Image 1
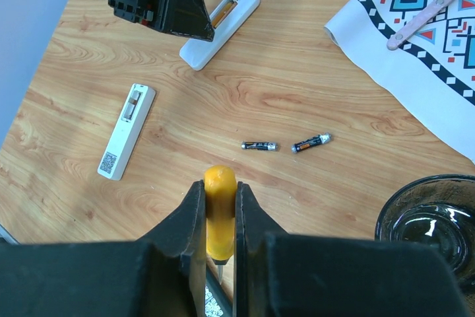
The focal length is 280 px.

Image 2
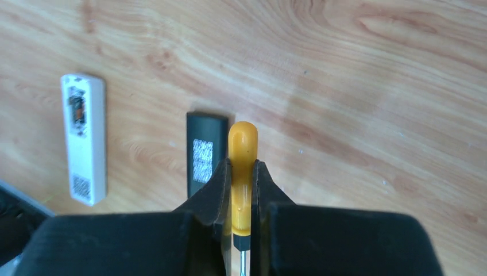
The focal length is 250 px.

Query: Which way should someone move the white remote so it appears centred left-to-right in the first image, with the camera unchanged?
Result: right
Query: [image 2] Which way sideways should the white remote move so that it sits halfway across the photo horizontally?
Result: right
